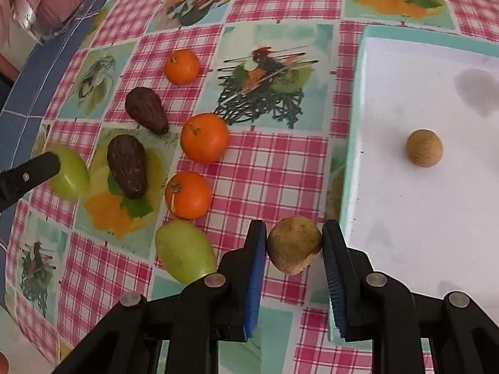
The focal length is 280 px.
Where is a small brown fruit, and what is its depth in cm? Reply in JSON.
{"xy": [296, 239], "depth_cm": 11.4}
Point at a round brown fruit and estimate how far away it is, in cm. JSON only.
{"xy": [423, 147], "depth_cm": 16.9}
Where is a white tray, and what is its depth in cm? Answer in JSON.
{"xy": [466, 222], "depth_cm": 16.6}
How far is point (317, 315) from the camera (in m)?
0.167
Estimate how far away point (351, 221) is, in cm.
18.3
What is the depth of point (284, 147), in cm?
21.3
